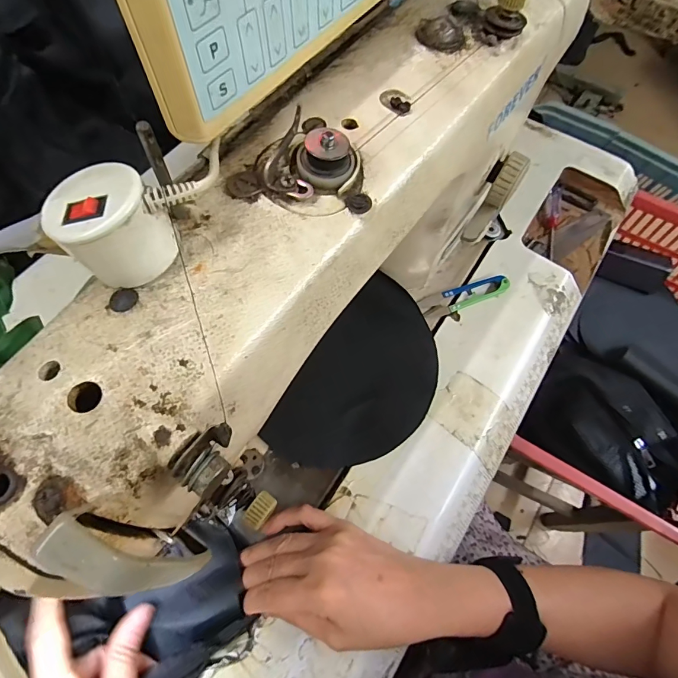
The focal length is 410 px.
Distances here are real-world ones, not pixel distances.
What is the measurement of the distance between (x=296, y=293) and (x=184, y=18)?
0.346ft

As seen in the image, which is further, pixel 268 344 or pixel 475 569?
pixel 475 569

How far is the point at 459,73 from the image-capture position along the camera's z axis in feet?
0.767

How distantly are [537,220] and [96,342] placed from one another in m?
0.510

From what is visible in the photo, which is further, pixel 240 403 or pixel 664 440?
pixel 664 440

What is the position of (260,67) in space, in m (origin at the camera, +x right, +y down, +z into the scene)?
(-0.036, -0.125, 0.188)

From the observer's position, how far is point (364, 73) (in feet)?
0.739

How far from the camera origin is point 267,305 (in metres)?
0.168

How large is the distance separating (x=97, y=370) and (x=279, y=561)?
0.688 ft

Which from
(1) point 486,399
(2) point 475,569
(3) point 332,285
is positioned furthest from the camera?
(1) point 486,399

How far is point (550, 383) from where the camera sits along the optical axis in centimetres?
61.4

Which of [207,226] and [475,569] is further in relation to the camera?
[475,569]

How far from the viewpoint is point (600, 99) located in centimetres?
147.9

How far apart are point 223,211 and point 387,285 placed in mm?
228

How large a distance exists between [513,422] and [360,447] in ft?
0.502

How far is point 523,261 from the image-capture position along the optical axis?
45.0 cm

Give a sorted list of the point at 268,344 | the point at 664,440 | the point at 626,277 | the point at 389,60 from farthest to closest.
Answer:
the point at 626,277 → the point at 664,440 → the point at 389,60 → the point at 268,344

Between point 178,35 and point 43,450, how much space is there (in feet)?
0.497

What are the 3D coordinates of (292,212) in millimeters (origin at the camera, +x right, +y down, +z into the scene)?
(-21, -56, 183)

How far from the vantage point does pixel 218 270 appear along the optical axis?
167 millimetres

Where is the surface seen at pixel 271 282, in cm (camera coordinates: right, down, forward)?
(-2.8, -2.3, 17.0)

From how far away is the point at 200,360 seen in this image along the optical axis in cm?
15.5

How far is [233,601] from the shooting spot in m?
0.297
